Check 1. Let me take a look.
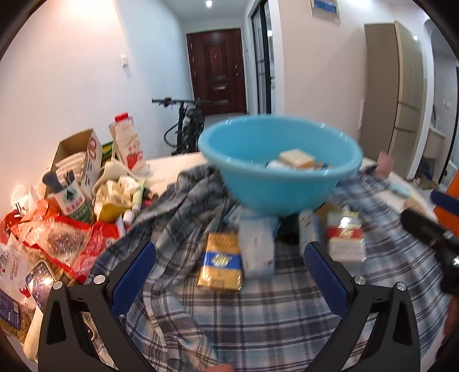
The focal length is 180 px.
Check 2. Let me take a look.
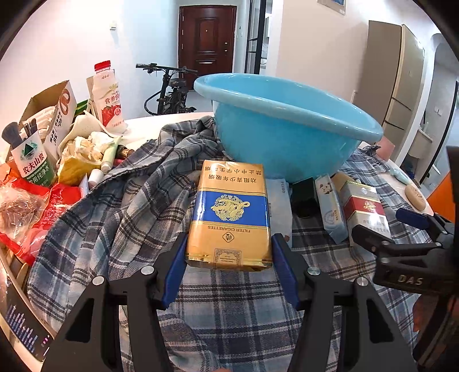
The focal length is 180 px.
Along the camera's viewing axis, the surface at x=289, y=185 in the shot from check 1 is 22 cm out.
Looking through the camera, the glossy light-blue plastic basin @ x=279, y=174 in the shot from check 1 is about 19 cm away.
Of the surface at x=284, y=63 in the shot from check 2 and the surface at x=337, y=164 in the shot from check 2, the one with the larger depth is the surface at x=284, y=63 in the shot from check 2.
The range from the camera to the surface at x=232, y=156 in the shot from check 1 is 40 cm.
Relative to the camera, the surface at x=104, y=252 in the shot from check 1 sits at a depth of 20 cm.
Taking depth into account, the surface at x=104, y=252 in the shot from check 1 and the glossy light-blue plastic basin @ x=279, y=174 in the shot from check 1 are 26 cm apart.
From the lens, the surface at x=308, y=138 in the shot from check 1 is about 39 cm away.
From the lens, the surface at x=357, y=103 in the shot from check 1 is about 129 cm away.
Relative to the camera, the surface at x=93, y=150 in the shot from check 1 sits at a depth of 38 cm.
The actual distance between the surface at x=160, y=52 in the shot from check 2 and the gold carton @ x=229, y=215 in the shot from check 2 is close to 269 cm.
